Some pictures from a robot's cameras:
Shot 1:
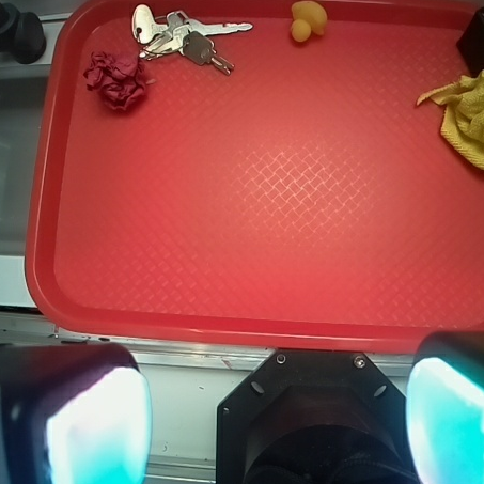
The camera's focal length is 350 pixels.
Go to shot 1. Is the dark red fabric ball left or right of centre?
left
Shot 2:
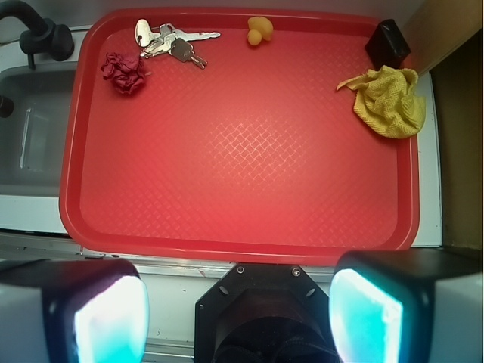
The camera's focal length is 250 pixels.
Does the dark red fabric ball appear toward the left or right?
left
